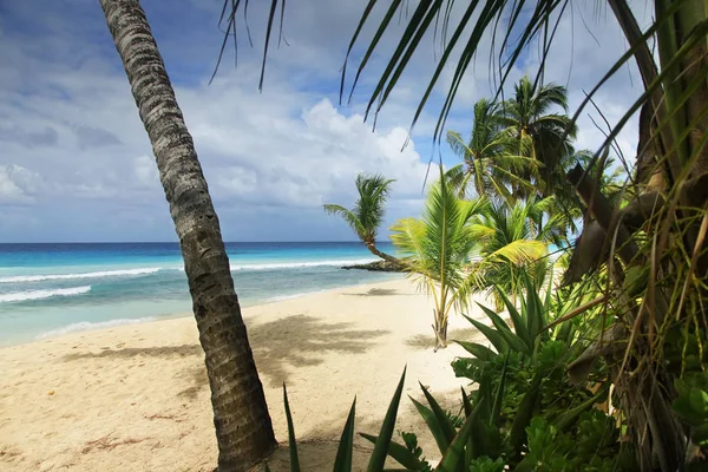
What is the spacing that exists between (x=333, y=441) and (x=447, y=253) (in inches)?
200

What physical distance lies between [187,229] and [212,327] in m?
0.75

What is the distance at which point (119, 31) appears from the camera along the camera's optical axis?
3.93 meters

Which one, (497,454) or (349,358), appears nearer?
(497,454)

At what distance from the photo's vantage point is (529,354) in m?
2.08

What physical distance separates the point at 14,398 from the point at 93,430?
2.25m

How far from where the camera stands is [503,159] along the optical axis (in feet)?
65.1

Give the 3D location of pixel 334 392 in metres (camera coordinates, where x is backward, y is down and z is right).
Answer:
(-6.71, 2.28, -0.28)

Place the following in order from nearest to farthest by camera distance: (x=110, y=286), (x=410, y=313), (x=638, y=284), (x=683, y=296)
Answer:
1. (x=683, y=296)
2. (x=638, y=284)
3. (x=410, y=313)
4. (x=110, y=286)

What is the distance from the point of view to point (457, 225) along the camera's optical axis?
330 inches

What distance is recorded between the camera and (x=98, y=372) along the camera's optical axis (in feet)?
26.4

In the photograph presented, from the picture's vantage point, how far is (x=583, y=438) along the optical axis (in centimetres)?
100

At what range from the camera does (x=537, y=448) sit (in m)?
0.98

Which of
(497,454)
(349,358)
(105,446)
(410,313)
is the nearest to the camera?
(497,454)

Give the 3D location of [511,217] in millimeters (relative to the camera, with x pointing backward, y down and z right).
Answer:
(-10297, -410, 3530)

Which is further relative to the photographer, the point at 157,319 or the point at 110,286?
the point at 110,286

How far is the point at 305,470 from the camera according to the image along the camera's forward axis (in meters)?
3.28

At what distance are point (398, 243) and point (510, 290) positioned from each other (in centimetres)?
276

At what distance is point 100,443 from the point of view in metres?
5.25

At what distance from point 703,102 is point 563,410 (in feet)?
2.86

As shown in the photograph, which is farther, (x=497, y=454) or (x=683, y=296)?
(x=497, y=454)

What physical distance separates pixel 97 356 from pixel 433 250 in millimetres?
6973

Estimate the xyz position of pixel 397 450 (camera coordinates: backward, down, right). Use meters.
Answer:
(-1.35, 0.63, 0.13)
